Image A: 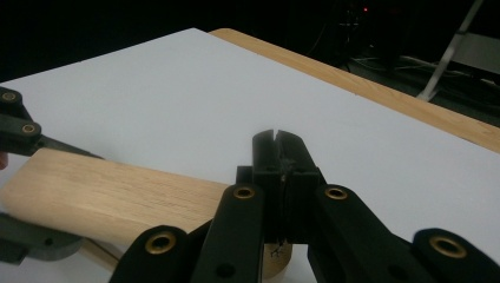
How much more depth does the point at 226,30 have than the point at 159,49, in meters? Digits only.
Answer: 0.129
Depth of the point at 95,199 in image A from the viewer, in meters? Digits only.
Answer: 0.108
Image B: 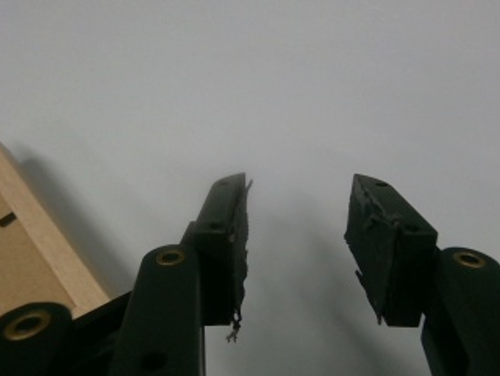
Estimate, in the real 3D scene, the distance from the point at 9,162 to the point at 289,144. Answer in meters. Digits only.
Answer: 0.127
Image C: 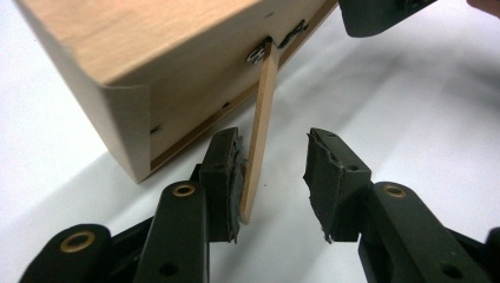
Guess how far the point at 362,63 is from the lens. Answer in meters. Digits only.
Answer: 0.215
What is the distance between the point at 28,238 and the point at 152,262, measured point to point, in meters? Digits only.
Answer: 0.123
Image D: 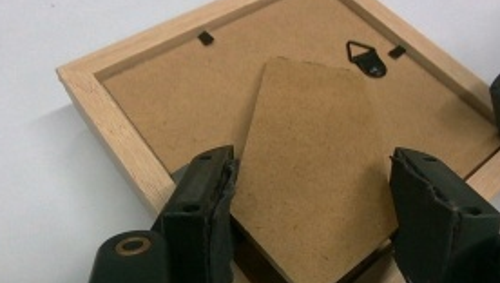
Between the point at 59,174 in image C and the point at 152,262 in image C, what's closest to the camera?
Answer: point at 152,262 in image C
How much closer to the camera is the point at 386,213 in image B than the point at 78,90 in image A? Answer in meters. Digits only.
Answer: 0.299
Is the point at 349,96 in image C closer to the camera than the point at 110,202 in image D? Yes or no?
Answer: No.
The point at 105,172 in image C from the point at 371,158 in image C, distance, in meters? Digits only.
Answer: 0.162
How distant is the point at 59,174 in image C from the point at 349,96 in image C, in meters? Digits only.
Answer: 0.197
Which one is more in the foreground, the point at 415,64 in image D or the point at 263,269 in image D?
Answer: point at 263,269 in image D
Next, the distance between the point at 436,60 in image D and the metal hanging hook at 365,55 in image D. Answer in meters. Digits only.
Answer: 0.026
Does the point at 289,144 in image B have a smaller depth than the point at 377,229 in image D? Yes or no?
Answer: No.
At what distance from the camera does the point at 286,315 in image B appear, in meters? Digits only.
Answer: 0.133
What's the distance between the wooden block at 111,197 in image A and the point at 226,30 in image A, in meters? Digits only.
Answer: 0.587
